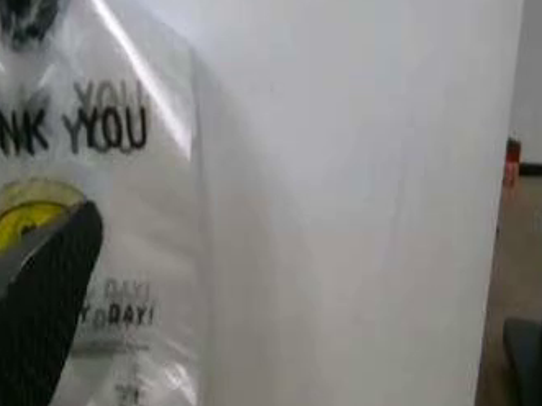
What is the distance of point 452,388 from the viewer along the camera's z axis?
642mm

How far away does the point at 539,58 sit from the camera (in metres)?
2.744

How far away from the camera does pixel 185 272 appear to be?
1.646 ft

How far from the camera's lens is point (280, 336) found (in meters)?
0.607

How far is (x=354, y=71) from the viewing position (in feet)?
1.842

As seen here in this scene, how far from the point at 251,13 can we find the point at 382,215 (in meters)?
0.217

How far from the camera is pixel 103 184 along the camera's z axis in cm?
51.0

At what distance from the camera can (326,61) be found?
21.91 inches

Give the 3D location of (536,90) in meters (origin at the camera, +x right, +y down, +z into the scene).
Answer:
(1.377, -0.436, 2.764)

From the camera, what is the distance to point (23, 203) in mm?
514

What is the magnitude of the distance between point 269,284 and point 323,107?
0.158 meters

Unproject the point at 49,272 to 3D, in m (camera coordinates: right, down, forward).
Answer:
(-0.042, 0.010, 0.099)

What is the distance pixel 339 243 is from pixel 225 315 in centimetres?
14.2

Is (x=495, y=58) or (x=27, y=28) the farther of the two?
(x=495, y=58)

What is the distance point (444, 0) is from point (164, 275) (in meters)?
0.357

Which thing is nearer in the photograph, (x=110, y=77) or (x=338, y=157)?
(x=110, y=77)

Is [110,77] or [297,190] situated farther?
[297,190]

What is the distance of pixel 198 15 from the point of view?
21.07 inches

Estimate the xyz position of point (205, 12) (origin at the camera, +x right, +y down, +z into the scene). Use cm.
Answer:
(-6.6, -14.4, 53.5)

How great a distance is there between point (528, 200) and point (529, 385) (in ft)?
5.251
